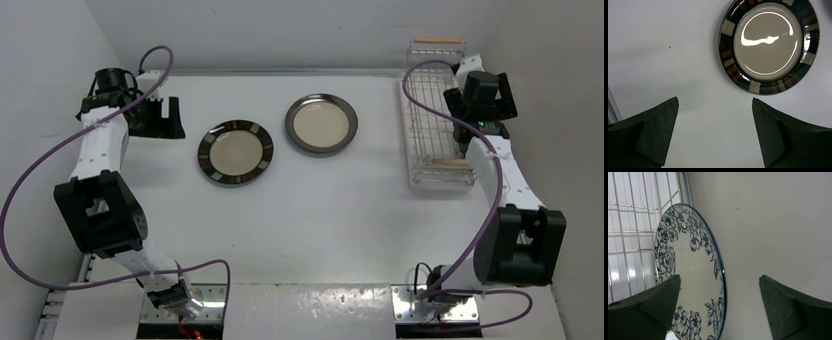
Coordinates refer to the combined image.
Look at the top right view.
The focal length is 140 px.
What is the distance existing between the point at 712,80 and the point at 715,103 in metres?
0.055

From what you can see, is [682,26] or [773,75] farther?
[773,75]

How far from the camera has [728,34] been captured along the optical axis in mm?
271

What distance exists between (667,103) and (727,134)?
0.831 feet

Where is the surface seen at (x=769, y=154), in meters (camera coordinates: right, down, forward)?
(0.035, 0.051, 0.099)

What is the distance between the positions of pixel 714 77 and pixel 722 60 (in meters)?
0.046

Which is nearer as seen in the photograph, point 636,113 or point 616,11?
point 616,11

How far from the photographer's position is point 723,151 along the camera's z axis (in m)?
0.353

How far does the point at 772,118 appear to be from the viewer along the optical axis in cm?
9.1

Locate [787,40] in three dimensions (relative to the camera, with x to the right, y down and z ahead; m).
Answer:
(0.150, -0.100, 0.309)

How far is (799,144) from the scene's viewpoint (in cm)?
6.1

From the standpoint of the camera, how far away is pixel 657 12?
0.255m

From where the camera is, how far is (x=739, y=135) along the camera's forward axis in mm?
349

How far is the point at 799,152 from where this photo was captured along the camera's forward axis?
63mm

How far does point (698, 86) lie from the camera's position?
0.302m

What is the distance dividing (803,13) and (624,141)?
0.354m

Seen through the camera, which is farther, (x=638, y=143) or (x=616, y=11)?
(x=616, y=11)

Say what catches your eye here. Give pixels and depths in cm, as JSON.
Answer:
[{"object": "striped plate", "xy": [769, 47], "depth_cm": 30.6}]
